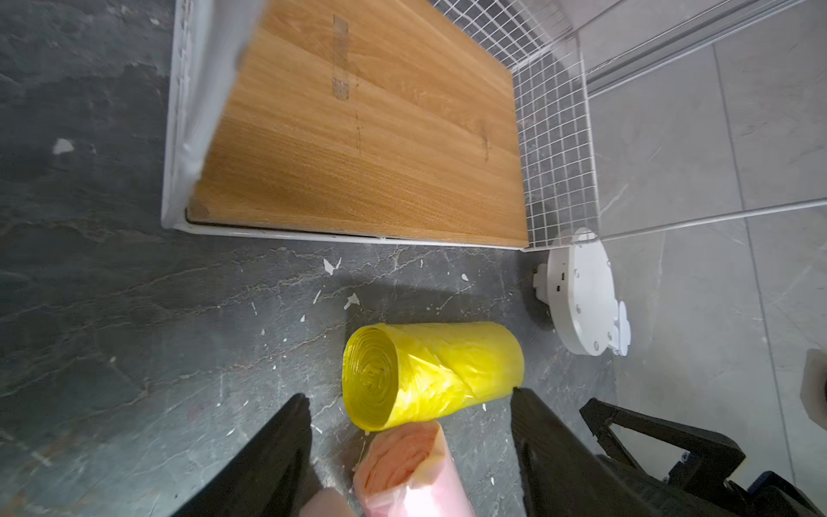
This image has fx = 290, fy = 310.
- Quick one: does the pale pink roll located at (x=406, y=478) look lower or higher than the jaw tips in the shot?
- lower
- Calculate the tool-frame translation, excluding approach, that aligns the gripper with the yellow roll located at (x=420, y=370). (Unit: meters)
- 0.004m to the right, 0.025m down
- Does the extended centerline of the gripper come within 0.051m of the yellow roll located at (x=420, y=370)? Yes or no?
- yes
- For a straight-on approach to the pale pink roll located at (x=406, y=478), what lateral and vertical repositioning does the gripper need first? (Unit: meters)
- 0.003m to the left, 0.076m down
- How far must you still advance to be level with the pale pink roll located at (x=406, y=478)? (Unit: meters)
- about 0.019m
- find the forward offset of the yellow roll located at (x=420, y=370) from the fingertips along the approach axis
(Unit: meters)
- about 0.038m
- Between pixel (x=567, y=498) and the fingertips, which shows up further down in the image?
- pixel (x=567, y=498)
